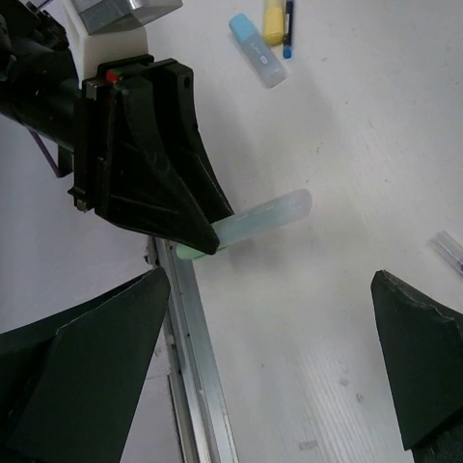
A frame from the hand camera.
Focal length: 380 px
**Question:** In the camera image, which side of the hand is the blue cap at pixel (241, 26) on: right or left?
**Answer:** Left.

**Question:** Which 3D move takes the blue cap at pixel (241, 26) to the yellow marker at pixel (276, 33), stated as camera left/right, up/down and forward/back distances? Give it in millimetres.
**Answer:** Right: 41 millimeters, down: 19 millimeters, back: 21 millimeters.

